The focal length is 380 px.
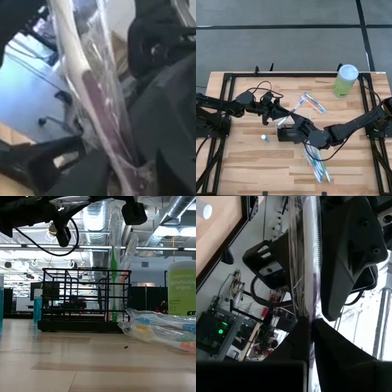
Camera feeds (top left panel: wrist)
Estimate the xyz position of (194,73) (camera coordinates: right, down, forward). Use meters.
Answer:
(0.042, -0.011, 0.165)

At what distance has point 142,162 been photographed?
124mm

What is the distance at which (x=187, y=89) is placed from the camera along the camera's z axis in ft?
0.529

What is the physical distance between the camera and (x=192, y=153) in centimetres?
14.5

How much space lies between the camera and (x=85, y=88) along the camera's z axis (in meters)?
0.115

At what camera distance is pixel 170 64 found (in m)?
0.276

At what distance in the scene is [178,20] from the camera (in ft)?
0.982

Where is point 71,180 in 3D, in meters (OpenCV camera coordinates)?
(-0.006, 0.018, 0.083)

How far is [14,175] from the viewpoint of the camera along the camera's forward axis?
633 millimetres

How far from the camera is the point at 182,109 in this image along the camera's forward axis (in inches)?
6.08

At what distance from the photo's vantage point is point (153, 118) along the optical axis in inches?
5.57

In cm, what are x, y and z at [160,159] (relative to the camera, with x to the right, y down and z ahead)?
(1.6, 1.6, 9.9)
